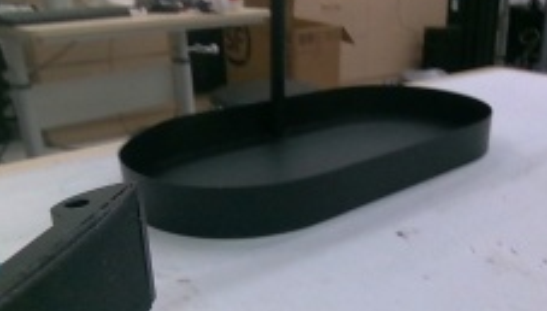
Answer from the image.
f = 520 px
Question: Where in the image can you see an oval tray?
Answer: (312, 157)

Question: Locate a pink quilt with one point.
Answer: The camera can't see the pink quilt from here.

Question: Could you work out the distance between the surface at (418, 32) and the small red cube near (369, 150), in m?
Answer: I don't see any small red cube in this image.

